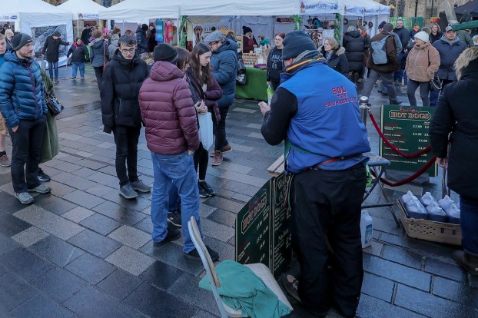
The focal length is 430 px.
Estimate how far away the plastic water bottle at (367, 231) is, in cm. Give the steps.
Edge pixels: (365, 209), (366, 247)
Physical size ~ 33.2 cm
Size in the image = sqrt((366 - 365)**2 + (247 - 209)**2) = 38 px
Depth = focal length * physical size / size in the image = 430 * 33.2 / 38 = 375.7 cm
